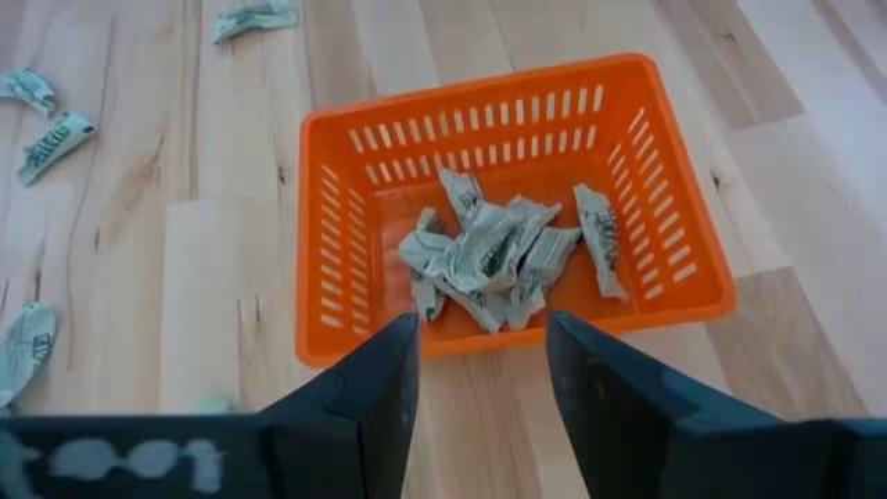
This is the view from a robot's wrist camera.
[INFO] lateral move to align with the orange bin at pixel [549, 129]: 0.039 m to the right
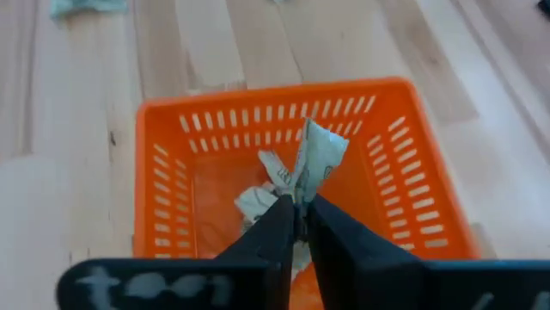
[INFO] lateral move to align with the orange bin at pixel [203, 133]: 0.056 m to the left
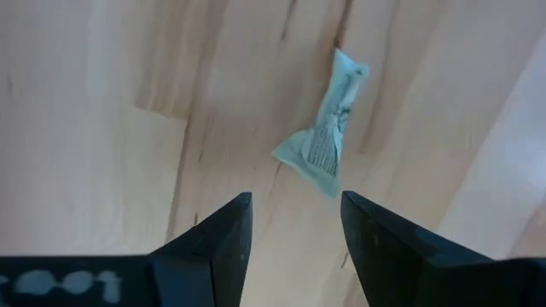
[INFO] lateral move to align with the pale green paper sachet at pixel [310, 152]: 0.004 m to the right
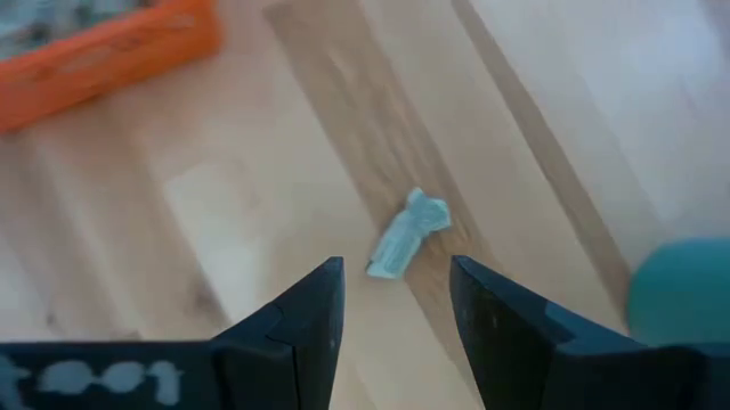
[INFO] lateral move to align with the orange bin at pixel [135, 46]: 0.104 m to the left
